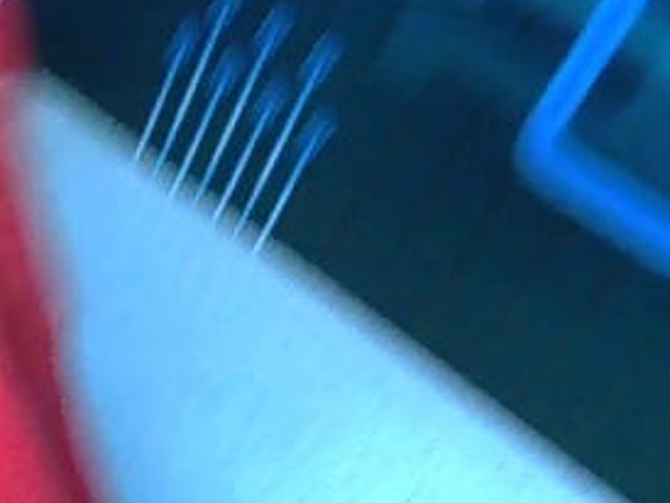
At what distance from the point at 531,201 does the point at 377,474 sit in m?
0.18

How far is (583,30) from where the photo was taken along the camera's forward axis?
52.4 cm

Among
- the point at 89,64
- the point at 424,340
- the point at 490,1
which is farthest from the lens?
the point at 89,64

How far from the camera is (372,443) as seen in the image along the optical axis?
0.52m

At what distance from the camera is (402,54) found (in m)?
0.57

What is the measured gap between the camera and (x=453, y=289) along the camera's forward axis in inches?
23.08

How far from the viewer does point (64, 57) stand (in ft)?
2.23

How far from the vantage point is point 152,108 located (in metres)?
0.66

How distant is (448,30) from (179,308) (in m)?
0.22

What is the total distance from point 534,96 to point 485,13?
0.172ft

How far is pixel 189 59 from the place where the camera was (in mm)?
635

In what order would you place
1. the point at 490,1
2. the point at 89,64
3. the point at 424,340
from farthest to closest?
the point at 89,64
the point at 424,340
the point at 490,1

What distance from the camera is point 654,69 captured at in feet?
1.68

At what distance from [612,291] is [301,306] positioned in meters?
0.19

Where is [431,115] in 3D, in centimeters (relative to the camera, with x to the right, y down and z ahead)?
(5.5, -7.7, 57.1)

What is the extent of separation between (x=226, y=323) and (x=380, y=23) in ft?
0.64

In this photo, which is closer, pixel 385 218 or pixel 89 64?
pixel 385 218

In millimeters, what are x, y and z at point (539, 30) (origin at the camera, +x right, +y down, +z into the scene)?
(108, -116, 534)

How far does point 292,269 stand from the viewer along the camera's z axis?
2.077 feet

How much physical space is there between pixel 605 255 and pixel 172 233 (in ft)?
0.85

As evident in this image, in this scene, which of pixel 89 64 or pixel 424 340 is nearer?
pixel 424 340

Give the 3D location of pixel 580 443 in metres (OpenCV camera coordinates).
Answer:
(0.146, 0.115, 0.571)
